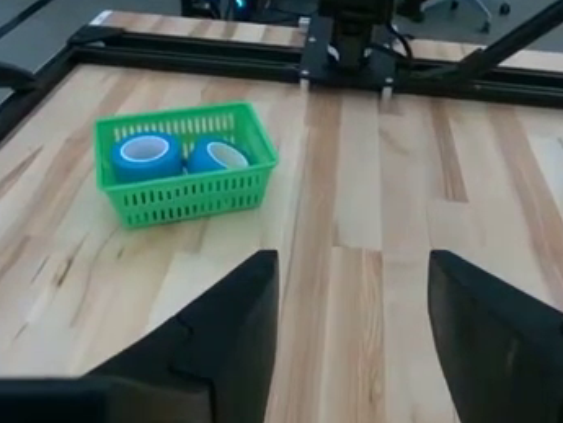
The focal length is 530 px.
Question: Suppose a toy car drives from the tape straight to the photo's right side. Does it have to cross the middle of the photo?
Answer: yes

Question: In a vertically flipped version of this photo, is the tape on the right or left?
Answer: left

